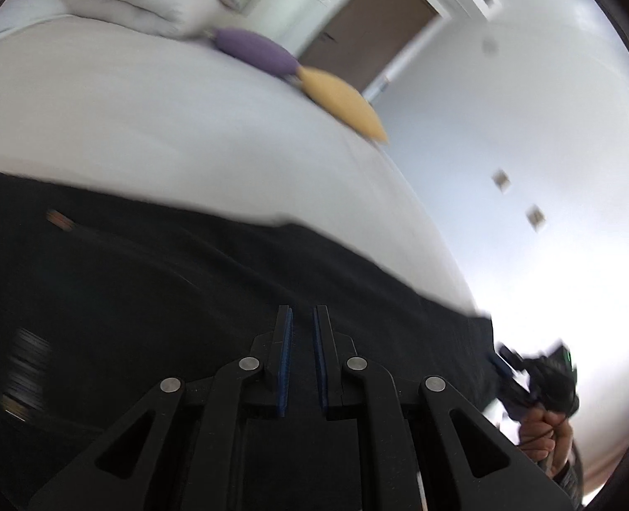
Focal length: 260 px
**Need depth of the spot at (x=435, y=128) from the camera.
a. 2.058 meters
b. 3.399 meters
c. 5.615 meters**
a

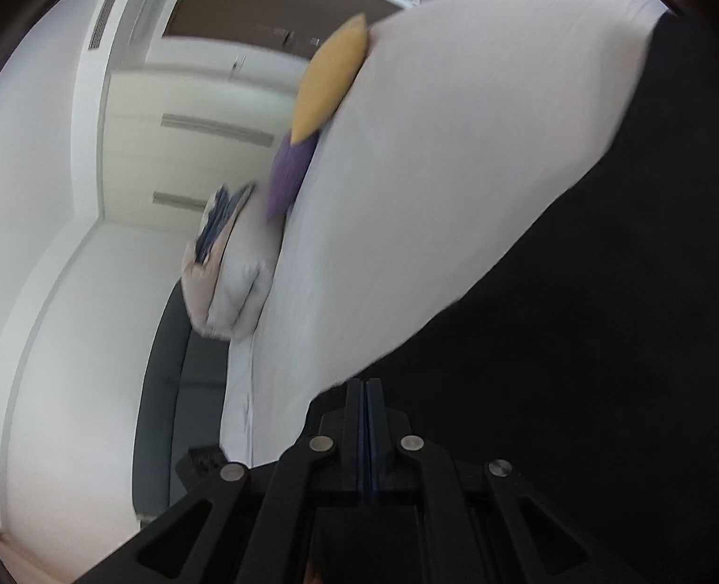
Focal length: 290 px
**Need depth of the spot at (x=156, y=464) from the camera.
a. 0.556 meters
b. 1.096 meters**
b

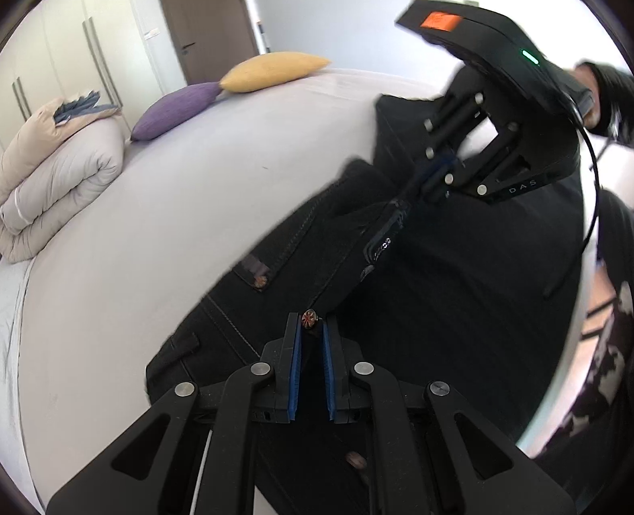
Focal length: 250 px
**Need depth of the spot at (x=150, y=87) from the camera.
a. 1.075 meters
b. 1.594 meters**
b

